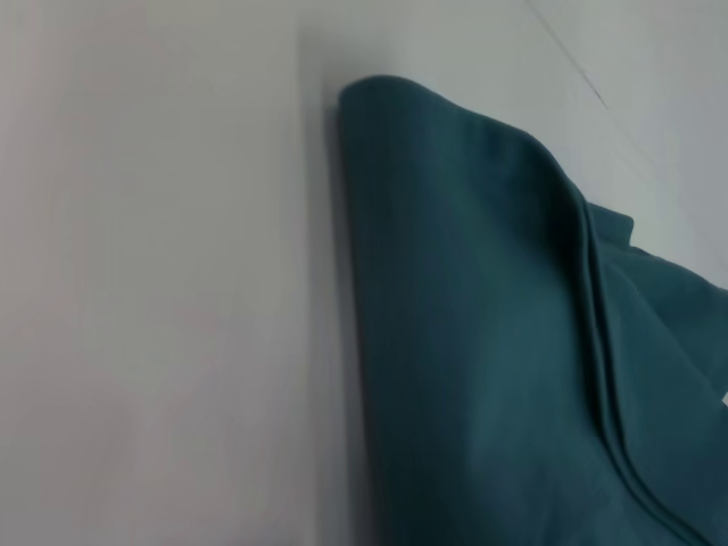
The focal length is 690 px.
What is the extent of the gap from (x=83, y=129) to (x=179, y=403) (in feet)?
0.216

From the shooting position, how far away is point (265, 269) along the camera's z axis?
7.54 inches

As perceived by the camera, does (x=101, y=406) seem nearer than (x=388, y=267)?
Yes

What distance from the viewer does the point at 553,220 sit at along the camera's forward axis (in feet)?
0.925

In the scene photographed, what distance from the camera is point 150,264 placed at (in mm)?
163

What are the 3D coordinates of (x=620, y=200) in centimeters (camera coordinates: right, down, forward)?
(16.3, -4.8, 43.2)

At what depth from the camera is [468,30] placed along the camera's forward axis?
30.6 centimetres

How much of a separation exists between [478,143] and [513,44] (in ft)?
0.345

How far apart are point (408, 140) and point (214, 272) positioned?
8.4 cm

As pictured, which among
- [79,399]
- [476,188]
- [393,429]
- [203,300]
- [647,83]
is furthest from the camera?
[647,83]

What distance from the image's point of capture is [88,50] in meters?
0.160

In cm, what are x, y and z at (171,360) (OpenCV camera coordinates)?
(-4.4, 1.9, 16.3)

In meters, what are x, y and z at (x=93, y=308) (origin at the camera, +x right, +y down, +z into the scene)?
(-0.057, 0.007, 0.151)

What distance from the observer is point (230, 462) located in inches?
6.78

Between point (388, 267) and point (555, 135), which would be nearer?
point (388, 267)

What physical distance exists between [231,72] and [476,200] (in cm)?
10.4

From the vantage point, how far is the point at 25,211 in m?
0.143

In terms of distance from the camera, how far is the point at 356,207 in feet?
0.730

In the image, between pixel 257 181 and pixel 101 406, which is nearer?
pixel 101 406

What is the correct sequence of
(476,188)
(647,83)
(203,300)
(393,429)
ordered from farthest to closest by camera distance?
(647,83) → (476,188) → (393,429) → (203,300)

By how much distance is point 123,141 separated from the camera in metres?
0.163

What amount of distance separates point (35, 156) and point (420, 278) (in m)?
0.118

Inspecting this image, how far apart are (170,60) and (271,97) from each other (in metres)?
0.035
